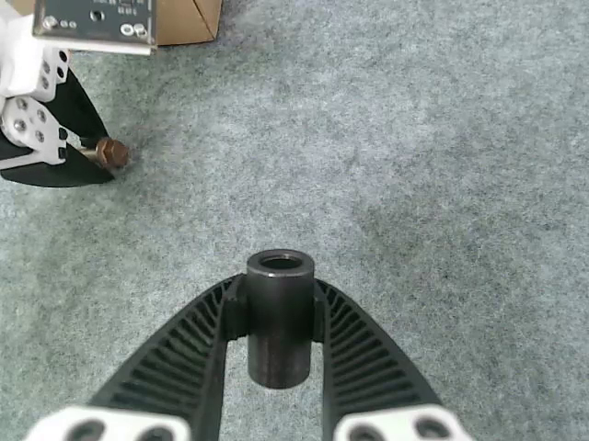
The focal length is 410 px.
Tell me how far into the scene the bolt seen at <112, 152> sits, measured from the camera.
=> ~9.7 in
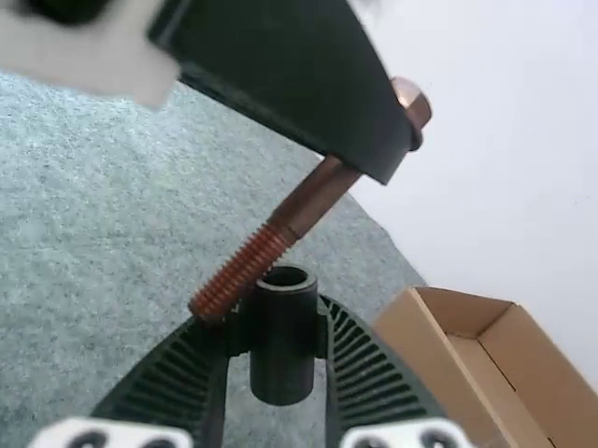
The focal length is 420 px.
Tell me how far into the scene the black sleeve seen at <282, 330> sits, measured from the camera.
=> ~4.6 in
